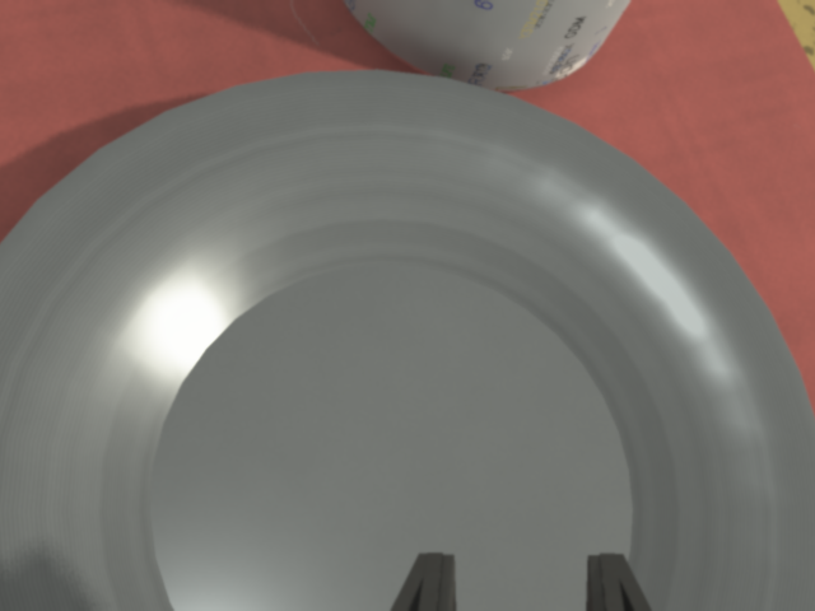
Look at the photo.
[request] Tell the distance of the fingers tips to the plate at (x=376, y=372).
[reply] 7.9 cm.
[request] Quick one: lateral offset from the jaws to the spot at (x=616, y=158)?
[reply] Right 1.8 cm.
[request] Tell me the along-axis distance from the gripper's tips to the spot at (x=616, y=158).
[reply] 10.5 cm.
